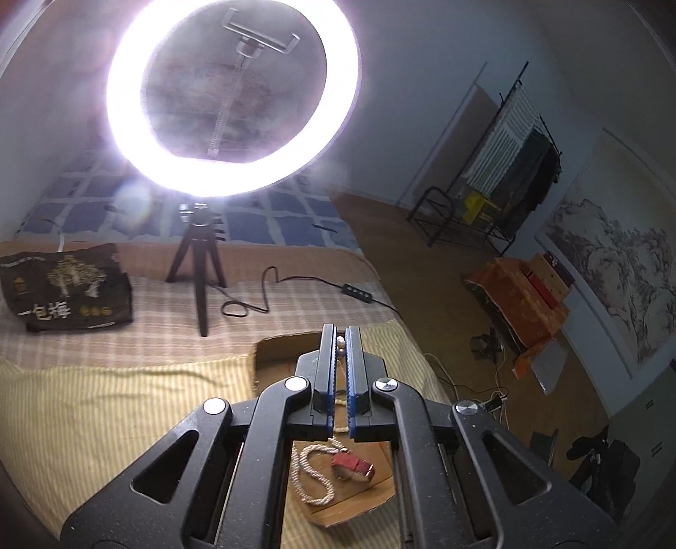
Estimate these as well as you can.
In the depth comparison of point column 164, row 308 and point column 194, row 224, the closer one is point column 194, row 224.
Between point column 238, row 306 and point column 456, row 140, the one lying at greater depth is point column 456, row 140.
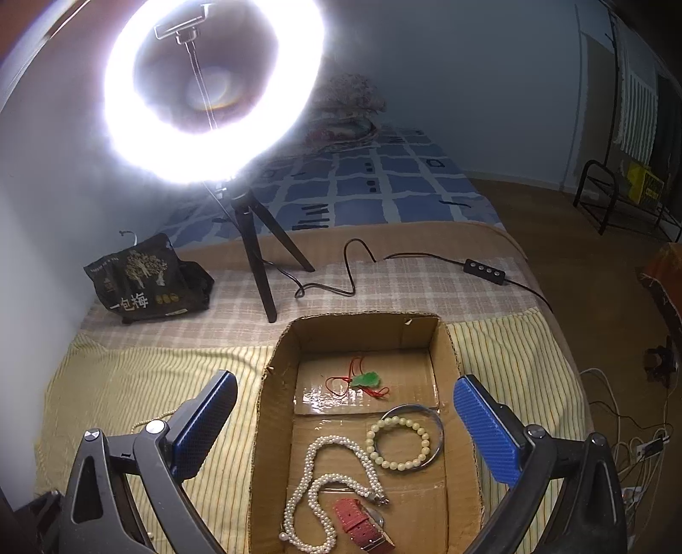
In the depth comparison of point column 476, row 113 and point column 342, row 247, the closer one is point column 342, row 247.
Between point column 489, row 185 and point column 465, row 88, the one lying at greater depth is point column 489, row 185.
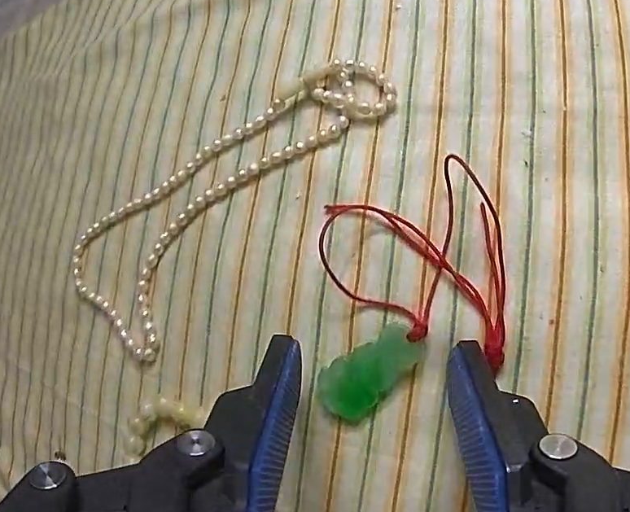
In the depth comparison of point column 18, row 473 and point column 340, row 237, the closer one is point column 340, row 237.
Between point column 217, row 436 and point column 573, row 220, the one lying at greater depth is point column 573, row 220.
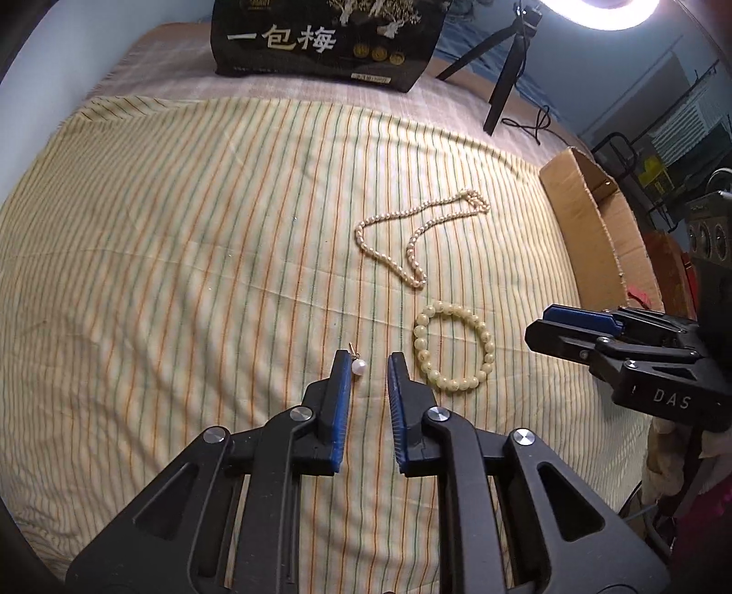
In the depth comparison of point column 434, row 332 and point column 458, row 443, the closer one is point column 458, row 443.
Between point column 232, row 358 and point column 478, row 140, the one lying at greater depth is point column 478, row 140.
